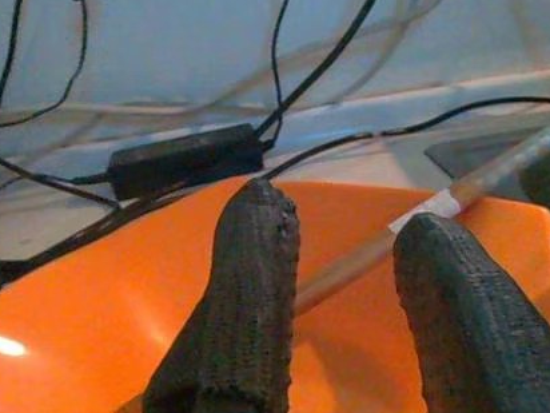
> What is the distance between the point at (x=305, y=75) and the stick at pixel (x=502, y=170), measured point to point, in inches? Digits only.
12.1
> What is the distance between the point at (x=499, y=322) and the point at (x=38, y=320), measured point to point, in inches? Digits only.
7.3
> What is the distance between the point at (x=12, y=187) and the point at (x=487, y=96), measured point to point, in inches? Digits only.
17.8
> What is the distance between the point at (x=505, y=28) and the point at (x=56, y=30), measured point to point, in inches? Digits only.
15.9
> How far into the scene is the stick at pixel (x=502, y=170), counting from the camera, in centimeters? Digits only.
20.9
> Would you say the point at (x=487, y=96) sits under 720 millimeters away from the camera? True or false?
True
